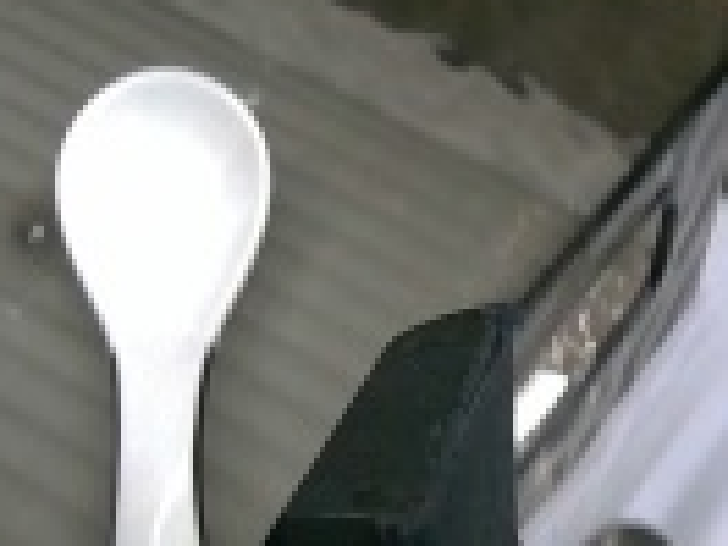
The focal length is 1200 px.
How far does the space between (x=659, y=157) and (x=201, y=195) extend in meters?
0.11

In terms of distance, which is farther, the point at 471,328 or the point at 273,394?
the point at 273,394

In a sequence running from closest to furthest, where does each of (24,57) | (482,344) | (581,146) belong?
(482,344) → (581,146) → (24,57)

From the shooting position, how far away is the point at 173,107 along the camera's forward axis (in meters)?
0.27

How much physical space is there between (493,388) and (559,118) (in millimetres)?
180

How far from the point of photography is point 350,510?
0.07 m

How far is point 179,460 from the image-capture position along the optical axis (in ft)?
0.76

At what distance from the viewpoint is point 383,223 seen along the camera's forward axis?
0.923 ft

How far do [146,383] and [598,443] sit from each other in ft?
0.29

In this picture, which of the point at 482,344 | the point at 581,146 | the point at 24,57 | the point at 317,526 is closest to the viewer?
the point at 317,526

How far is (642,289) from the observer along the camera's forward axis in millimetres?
222

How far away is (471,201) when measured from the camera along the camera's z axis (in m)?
0.28

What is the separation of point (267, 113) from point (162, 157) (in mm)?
42

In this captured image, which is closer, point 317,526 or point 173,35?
point 317,526

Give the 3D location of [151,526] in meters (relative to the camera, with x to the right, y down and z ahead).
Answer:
(-0.035, 0.045, 0.223)

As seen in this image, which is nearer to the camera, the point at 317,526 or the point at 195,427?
the point at 317,526

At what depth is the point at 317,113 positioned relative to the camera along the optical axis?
0.31 m

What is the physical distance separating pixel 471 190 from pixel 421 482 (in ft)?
0.71

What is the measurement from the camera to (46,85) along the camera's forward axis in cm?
31.7

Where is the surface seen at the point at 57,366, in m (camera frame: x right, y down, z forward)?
(-0.059, 0.019, 0.263)

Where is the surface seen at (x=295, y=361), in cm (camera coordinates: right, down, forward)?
(-1.3, 1.8, 25.8)

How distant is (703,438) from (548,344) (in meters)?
0.07

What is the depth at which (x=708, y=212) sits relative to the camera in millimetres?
234
